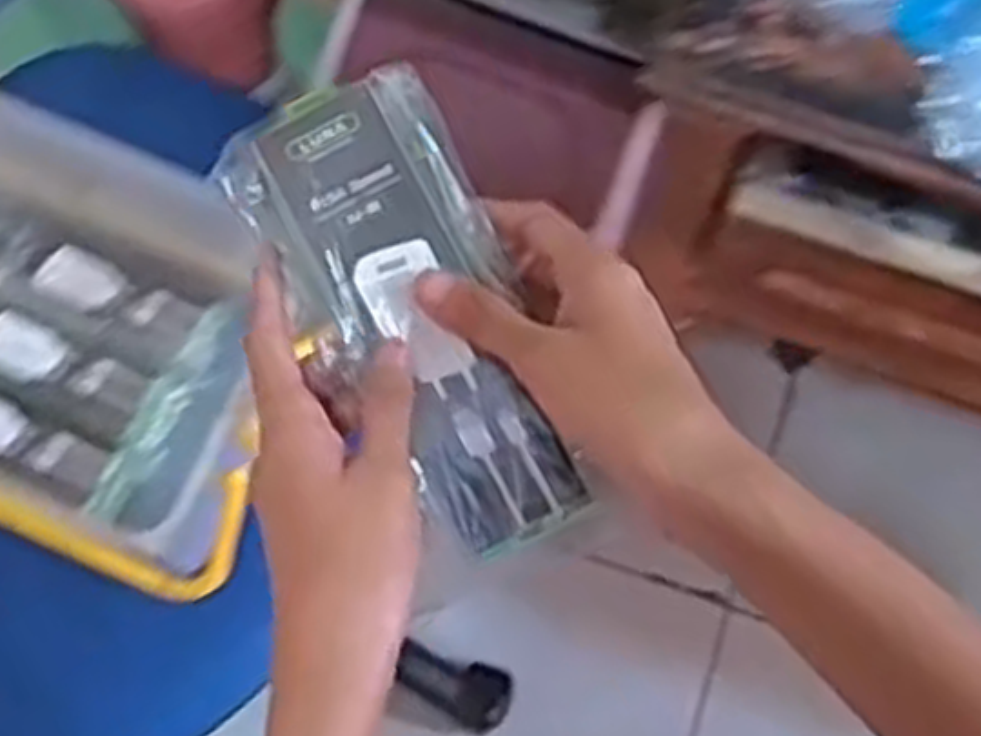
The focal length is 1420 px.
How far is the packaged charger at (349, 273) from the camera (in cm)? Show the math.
Opposite edges: (307, 94), (521, 547)
Real size ≈ 16.9 cm
Apparent size = sqrt((521 - 307)^2 + (547 - 94)^2) = 501 px
Distance from the camera = focal length * real size / apparent size = 1420 * 16.9 / 501 = 47.9 cm
